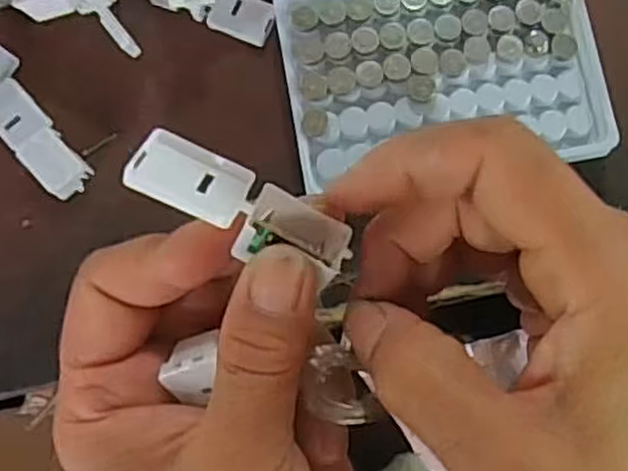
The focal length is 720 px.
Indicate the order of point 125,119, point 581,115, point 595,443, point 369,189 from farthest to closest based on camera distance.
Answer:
point 125,119
point 581,115
point 369,189
point 595,443

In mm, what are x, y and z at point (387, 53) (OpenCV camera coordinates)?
(31, -76, 298)

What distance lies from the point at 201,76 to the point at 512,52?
0.14 m

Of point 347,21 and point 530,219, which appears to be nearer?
point 530,219

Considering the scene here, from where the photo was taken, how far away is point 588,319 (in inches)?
5.88

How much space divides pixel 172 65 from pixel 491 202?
20.5 cm

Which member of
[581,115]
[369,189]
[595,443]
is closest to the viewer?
[595,443]

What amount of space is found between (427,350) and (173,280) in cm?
6.7

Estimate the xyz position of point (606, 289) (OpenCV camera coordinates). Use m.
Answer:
(0.062, 0.012, 0.148)

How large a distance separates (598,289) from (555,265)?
0.034ft

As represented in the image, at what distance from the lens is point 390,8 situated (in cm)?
30.2

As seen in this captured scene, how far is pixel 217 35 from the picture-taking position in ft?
1.06

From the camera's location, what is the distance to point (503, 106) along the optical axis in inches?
11.65

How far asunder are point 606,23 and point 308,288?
0.722ft

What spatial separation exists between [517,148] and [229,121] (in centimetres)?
18.5

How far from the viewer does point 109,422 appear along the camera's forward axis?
19.1cm

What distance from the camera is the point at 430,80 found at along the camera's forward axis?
0.30 metres

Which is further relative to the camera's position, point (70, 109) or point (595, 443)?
point (70, 109)

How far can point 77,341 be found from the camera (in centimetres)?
19.5

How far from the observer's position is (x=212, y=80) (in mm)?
323

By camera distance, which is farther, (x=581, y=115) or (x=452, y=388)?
(x=581, y=115)

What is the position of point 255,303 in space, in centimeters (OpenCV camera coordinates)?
(-1.3, 1.6, 17.4)

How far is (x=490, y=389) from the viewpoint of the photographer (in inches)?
6.30
